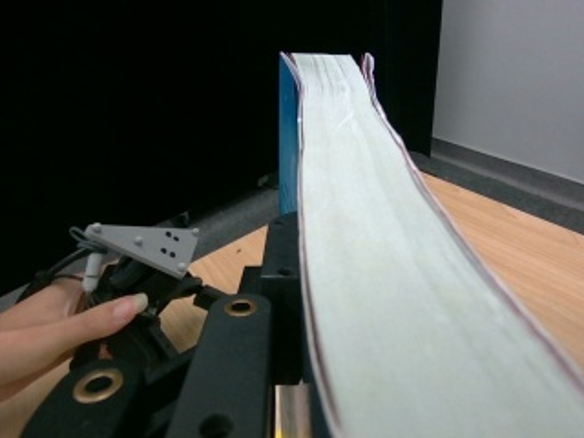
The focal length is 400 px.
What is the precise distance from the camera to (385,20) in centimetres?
133.1

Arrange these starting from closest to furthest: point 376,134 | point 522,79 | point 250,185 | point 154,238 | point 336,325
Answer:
1. point 336,325
2. point 376,134
3. point 154,238
4. point 522,79
5. point 250,185

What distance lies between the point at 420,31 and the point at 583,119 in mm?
605

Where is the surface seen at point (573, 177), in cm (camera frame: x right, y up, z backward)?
(100.1, 14.6, -137.1)

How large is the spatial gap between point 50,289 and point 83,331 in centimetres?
5.3

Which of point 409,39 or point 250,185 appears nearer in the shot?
point 409,39

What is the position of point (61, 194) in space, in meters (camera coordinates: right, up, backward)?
(-0.722, 0.077, -1.254)

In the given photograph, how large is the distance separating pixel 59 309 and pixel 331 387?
0.306 metres

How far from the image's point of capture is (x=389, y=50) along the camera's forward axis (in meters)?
1.384

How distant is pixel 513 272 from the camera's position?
396 mm

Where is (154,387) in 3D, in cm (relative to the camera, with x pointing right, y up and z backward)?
(-2.3, -2.9, -6.8)

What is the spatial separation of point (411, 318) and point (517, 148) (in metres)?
1.678

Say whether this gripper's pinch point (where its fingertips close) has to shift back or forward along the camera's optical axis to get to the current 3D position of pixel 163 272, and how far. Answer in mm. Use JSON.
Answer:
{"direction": "forward", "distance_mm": 203}

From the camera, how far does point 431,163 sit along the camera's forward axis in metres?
1.769

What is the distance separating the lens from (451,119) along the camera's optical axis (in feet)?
5.449

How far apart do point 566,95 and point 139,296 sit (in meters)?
1.479

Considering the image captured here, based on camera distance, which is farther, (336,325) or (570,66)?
(570,66)

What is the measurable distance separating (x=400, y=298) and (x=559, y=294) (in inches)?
15.03

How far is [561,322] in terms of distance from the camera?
1.115 ft

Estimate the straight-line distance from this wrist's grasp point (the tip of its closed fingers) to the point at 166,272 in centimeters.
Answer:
23.3

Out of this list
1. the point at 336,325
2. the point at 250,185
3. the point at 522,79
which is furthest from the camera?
the point at 250,185

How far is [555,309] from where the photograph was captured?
35.2 cm

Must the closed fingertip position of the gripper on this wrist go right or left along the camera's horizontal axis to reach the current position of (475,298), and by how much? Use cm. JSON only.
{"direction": "right", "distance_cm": 2.0}

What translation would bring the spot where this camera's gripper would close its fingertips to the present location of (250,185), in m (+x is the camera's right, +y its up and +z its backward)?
(-0.186, 0.151, -1.591)

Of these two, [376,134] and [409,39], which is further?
[409,39]

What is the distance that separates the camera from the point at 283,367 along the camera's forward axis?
8.1 centimetres

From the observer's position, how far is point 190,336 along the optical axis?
0.398 m
